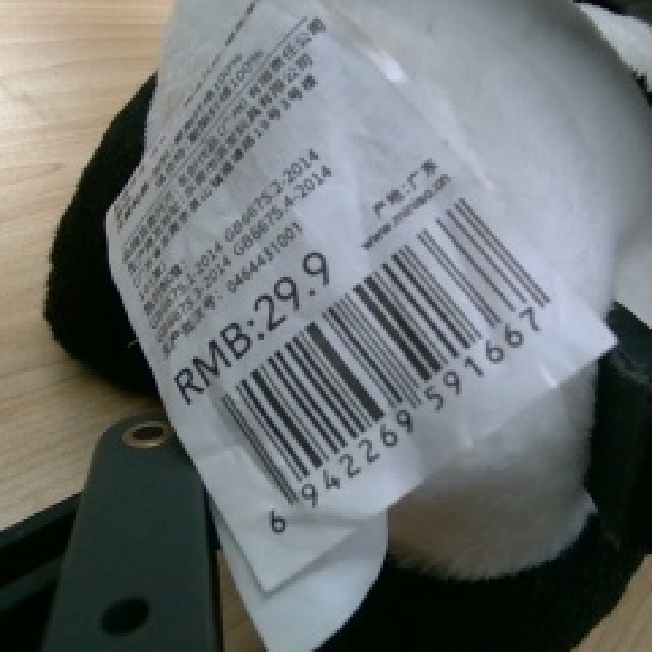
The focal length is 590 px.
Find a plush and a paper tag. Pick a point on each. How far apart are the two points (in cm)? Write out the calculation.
Plush: at (585, 120), depth: about 8.0 cm
Paper tag: at (357, 324), depth: about 7.0 cm
Difference across the image: about 4.2 cm
Depth difference = 8.0 - 7.0 = 1.0 cm
Distance = sqrt(difference across the image^2 + depth difference^2) = sqrt(4.2^2 + 1.0^2) = 4.3 cm
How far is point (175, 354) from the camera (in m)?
0.08
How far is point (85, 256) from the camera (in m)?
0.13
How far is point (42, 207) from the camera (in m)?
0.19
